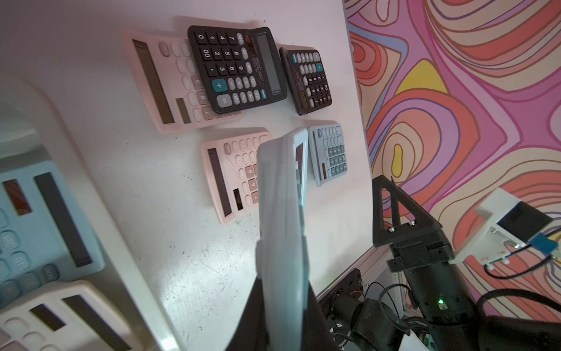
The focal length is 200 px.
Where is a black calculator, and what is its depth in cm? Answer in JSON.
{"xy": [236, 57], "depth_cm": 31.8}
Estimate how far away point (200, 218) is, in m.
0.310
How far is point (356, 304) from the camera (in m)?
0.423
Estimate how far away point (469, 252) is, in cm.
21.2
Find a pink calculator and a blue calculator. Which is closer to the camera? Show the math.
Pink calculator: at (230, 154), depth ~ 32.2 cm
Blue calculator: at (49, 244), depth ~ 20.3 cm
Comparison: 20.3 < 32.2
Answer: blue calculator
